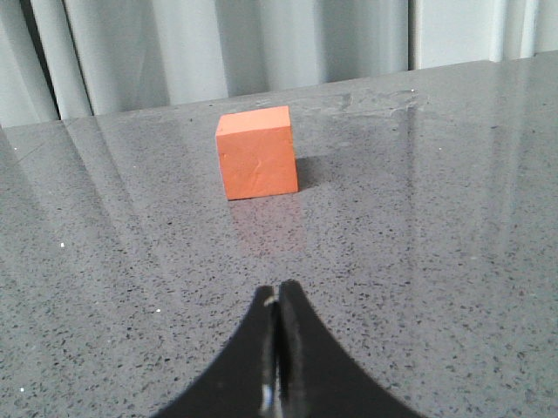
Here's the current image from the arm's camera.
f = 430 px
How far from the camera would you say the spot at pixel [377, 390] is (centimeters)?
approx. 6.7cm

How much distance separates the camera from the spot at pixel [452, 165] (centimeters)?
approx. 37.0cm

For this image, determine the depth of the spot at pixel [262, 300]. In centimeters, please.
approx. 10.1cm

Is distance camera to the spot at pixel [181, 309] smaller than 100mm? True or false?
false

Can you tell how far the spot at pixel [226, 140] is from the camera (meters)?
approx. 0.340m

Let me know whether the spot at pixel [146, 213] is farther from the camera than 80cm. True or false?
false

